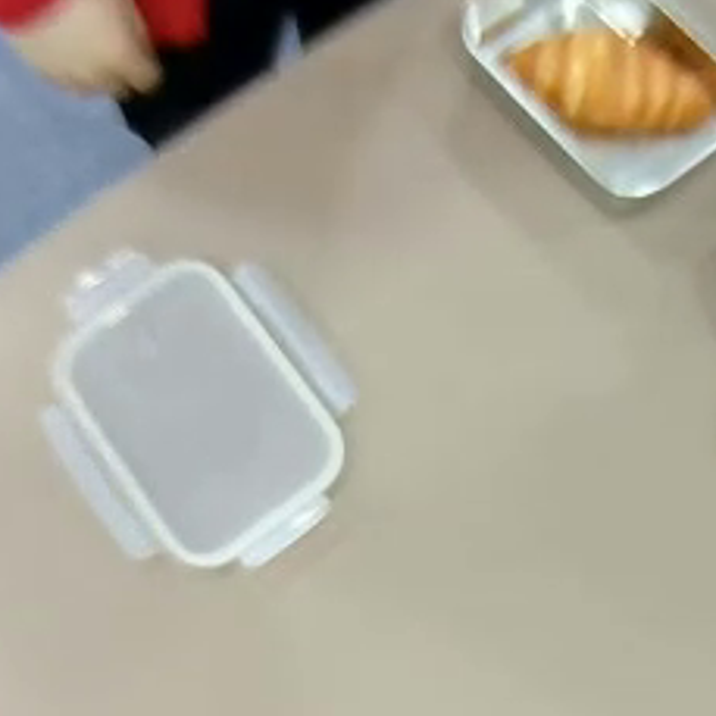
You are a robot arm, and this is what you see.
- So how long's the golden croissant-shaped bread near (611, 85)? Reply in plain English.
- I'd guess 4.8 inches.
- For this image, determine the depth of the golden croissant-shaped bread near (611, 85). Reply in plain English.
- It's roughly 28.1 inches from the lens.
